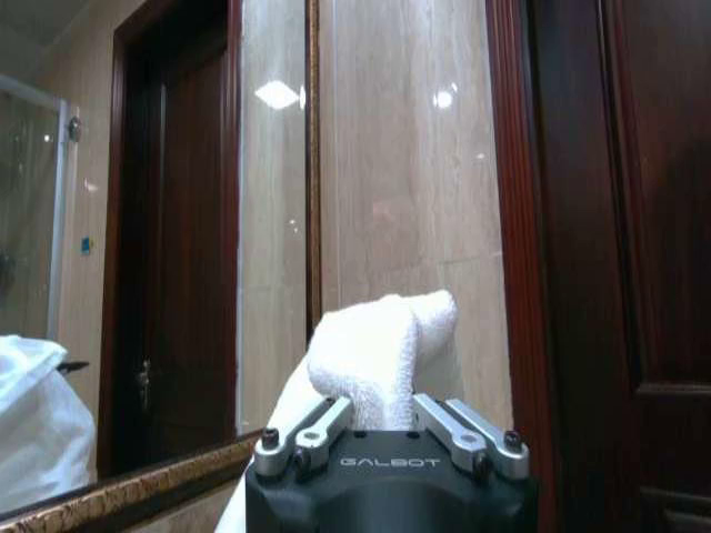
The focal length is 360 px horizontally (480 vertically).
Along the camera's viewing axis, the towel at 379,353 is 7.3 inches out.
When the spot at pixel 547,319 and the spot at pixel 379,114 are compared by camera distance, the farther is the spot at pixel 379,114.
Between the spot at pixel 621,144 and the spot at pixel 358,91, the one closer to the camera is the spot at pixel 621,144.
